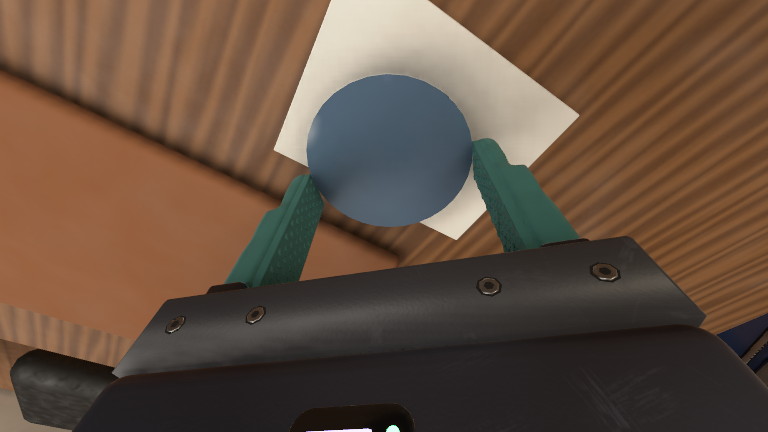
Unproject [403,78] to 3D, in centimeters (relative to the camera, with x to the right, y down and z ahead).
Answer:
(0.8, -5.6, 12.2)

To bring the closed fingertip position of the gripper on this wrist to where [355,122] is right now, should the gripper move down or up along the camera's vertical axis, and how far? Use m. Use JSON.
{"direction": "up", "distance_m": 0.021}

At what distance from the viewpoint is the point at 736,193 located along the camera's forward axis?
0.179 metres

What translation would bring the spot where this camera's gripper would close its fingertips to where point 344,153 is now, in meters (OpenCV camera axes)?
(-0.023, -0.009, -0.008)

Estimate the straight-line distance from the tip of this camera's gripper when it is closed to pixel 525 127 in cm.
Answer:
7.5

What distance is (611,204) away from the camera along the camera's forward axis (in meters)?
0.186

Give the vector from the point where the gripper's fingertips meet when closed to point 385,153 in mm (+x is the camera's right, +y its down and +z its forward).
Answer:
(-3, -9, -9)

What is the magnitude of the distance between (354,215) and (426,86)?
0.249ft

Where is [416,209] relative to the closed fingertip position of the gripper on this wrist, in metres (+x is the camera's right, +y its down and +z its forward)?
(0.013, 0.017, 0.010)

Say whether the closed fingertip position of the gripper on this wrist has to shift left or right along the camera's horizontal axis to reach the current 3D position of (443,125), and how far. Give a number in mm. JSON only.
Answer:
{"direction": "right", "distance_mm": 22}

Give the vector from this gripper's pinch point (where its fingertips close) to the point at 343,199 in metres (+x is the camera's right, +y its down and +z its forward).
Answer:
(-0.026, 0.012, 0.008)

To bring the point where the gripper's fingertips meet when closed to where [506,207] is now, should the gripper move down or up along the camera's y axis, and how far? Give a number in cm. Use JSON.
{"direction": "down", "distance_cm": 1.8}

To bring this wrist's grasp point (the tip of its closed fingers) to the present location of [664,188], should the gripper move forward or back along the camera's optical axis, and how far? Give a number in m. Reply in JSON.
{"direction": "forward", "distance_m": 0.027}

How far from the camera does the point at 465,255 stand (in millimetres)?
215

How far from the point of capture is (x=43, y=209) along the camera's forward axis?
184mm

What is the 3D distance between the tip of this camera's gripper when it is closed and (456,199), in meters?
0.054

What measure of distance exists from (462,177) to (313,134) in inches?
2.95

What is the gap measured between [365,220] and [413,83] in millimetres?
76

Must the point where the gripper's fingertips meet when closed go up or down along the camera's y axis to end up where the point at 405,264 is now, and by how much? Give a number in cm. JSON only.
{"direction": "down", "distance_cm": 5.7}

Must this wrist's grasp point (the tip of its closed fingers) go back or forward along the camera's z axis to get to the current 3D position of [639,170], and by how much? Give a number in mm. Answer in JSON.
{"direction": "forward", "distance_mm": 20}
